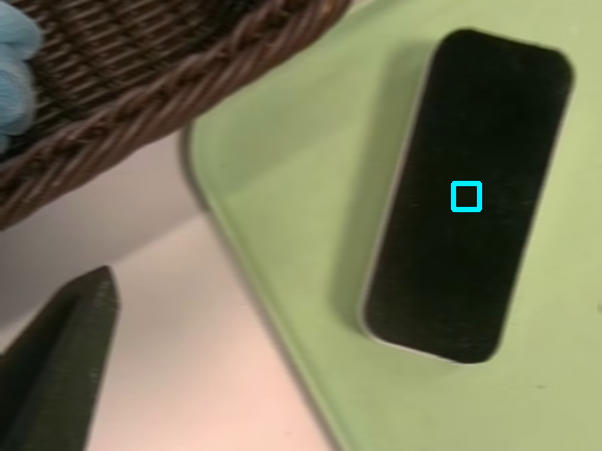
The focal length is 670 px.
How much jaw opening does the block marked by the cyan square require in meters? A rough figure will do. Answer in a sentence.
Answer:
The span of the block marked by the cyan square from edge to edge is 0.06 meters.
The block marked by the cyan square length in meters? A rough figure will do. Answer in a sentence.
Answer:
The actual length of the block marked by the cyan square is close to 0.13 meters.
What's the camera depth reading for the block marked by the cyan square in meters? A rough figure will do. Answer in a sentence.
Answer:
The range from the camera to the block marked by the cyan square is 0.26 meters.
